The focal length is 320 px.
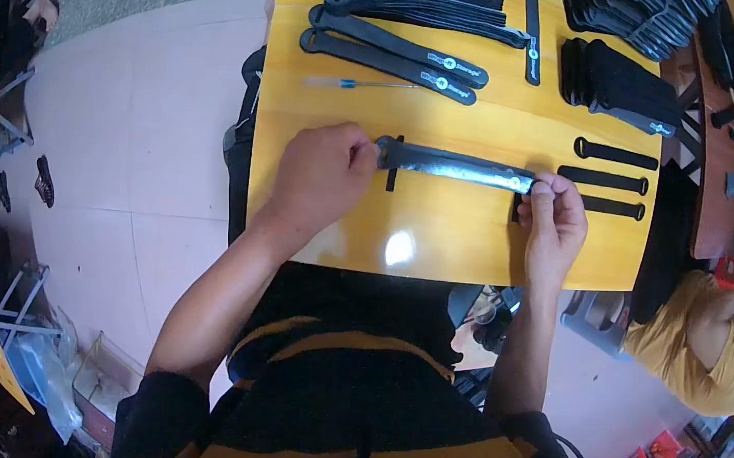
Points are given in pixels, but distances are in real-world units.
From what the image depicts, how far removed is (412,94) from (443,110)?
1.47 inches

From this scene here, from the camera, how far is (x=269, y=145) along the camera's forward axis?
327 millimetres

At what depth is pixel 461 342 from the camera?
70.1cm

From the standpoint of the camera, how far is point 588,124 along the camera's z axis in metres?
0.32

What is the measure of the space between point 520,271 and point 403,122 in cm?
23.0

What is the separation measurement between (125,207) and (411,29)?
1017 millimetres

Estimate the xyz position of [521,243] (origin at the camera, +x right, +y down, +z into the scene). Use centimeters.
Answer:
(18.7, 1.9, 35.1)

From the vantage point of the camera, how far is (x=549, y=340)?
0.32 metres

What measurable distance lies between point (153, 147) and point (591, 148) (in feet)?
3.46

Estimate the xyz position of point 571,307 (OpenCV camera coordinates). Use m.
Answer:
(0.698, 0.274, 0.892)

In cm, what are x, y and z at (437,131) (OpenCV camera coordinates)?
(7.7, -10.4, 32.6)

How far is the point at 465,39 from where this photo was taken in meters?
0.30

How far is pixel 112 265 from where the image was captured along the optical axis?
88.0cm

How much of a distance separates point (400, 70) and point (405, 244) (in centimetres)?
19.3

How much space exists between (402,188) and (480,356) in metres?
0.57

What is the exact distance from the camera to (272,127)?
1.051ft

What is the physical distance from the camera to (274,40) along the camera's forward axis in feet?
0.97

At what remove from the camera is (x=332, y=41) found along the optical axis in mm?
296
